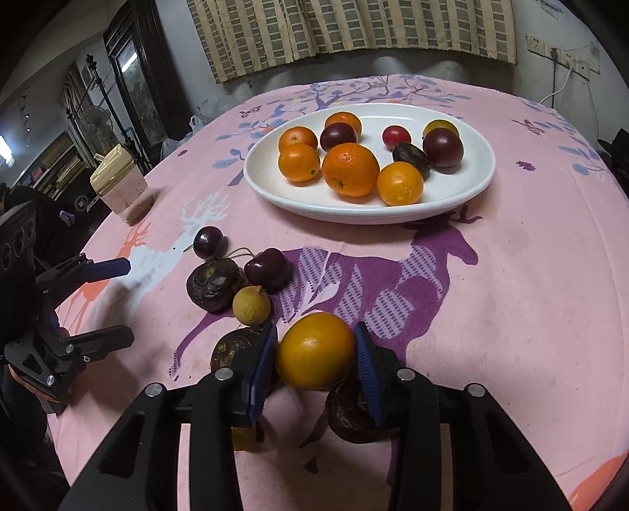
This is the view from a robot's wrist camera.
**Depth reading at the yellow-orange fruit in cm? Return JSON.**
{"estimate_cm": 9.8}

**Is the breadth of the yellow-orange fruit smaller than 6.3 centimetres? Return JSON.**
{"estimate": true}

